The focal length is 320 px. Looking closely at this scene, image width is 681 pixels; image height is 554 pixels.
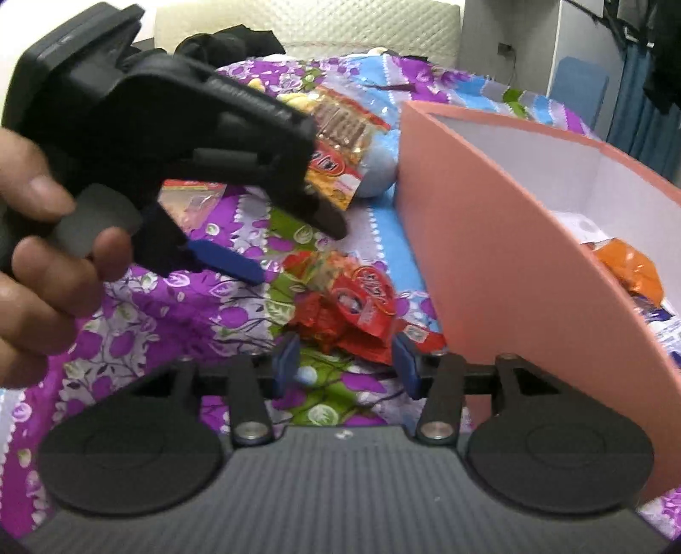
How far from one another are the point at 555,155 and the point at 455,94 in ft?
1.079

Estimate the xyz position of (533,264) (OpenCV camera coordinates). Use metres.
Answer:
(0.071, 0.000, 0.105)

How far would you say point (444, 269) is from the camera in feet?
0.651

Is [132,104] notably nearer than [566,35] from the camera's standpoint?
Yes

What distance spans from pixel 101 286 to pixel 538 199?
0.456 metres

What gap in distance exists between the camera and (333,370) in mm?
176

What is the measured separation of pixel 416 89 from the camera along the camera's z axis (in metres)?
0.555

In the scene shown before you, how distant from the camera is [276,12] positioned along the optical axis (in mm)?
1332

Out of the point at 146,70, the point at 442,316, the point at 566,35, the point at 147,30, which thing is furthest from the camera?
the point at 147,30

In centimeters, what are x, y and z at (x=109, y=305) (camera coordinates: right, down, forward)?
(-18.8, 3.3, 20.0)

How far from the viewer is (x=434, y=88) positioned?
1.852 feet

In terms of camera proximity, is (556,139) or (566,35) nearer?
(556,139)

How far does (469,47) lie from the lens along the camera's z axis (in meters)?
1.561

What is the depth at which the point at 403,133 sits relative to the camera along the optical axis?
0.290 meters

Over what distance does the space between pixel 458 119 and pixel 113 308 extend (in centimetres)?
37.2

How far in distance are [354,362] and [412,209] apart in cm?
14.7

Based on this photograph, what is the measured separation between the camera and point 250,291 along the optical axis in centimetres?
23.0

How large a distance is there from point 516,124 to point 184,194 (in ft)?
1.296

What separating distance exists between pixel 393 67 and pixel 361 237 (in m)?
0.477

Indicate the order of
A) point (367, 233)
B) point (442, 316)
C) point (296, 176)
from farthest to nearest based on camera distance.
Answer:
point (367, 233) > point (442, 316) > point (296, 176)

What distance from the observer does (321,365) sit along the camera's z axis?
0.177 metres

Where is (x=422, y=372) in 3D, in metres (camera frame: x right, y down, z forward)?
(0.024, 0.034, 0.092)
